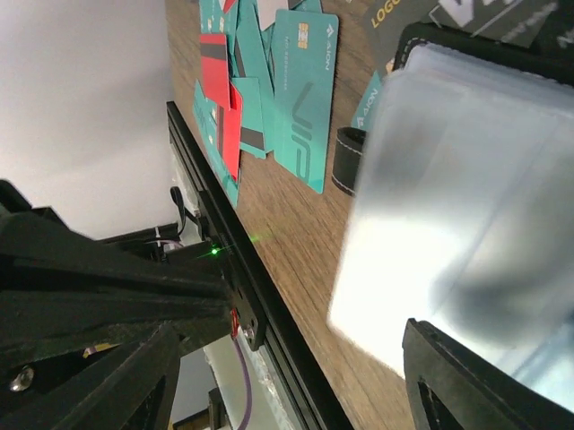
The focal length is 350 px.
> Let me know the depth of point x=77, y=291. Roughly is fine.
11 cm
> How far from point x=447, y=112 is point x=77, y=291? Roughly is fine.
12 cm
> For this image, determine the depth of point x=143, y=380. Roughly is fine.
7 cm
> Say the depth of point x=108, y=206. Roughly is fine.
66 cm
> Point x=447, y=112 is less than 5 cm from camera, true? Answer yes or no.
no
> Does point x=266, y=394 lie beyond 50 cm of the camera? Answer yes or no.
no
